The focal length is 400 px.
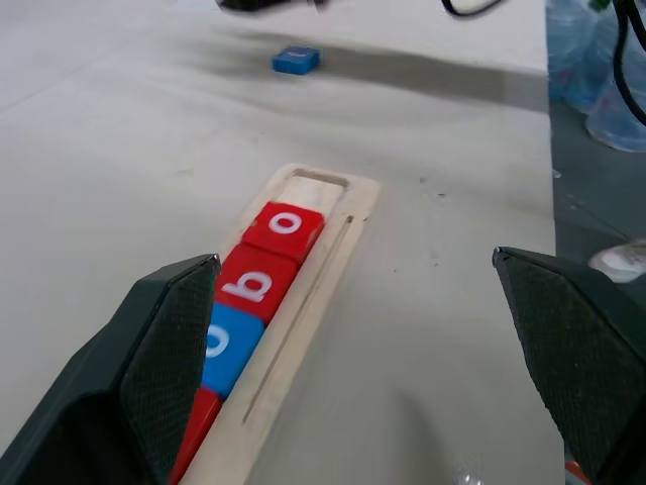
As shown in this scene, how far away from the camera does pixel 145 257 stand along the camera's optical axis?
0.19 metres

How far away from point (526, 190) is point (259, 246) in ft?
0.49

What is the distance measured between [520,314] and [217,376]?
0.10m

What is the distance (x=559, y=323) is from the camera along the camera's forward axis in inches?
3.01

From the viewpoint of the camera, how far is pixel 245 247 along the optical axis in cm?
18.1

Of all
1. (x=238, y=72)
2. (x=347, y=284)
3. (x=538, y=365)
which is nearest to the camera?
(x=538, y=365)

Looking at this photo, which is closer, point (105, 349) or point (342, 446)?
point (105, 349)

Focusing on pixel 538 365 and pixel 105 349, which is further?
pixel 538 365

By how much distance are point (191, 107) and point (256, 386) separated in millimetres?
216

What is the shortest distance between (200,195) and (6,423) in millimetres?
127

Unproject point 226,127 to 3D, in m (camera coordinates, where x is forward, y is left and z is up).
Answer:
(0.263, 0.064, 0.076)

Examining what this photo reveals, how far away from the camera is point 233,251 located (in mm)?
179

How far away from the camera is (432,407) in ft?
0.46

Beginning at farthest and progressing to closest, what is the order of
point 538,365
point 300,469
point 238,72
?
1. point 238,72
2. point 300,469
3. point 538,365

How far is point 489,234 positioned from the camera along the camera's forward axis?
19.6 cm

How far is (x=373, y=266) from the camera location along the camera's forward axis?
183 millimetres

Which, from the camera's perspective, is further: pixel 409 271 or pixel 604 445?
pixel 409 271

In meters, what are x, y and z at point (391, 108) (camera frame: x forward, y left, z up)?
(0.280, -0.047, 0.095)

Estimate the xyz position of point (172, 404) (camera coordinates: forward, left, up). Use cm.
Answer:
(7.2, 2.8, -2.9)

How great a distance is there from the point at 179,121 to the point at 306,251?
15.2 cm

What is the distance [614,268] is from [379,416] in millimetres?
943

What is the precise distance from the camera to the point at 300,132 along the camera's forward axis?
259mm

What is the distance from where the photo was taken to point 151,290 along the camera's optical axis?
0.07 metres
